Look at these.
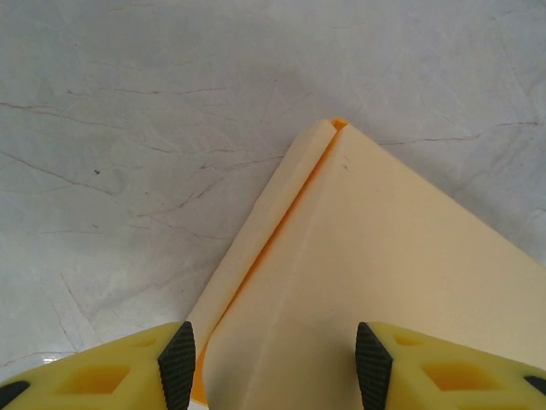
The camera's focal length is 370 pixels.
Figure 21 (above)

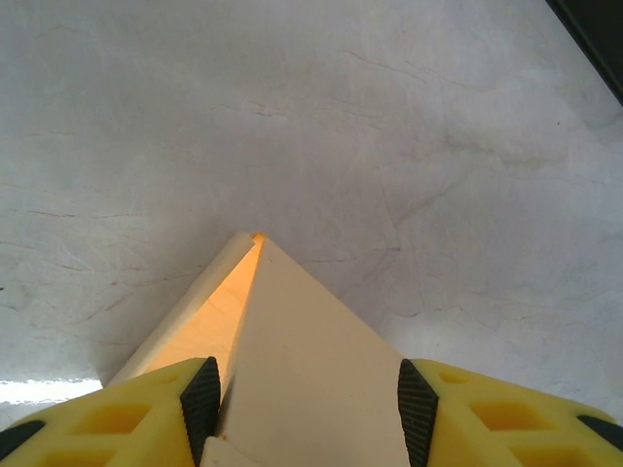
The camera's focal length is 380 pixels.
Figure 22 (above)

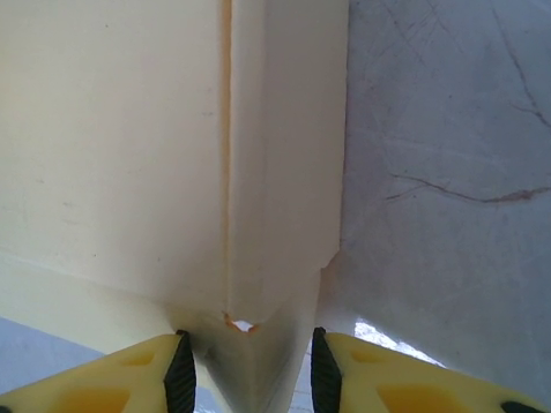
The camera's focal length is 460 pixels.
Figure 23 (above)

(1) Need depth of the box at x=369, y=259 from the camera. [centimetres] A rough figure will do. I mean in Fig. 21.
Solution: 11 cm
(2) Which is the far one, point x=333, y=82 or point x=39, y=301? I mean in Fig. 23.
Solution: point x=39, y=301
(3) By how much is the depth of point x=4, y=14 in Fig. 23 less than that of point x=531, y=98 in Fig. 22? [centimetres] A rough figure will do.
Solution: 21 cm
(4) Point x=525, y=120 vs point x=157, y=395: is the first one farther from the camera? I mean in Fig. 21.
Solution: yep
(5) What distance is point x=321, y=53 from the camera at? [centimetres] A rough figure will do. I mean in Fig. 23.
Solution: 8 cm
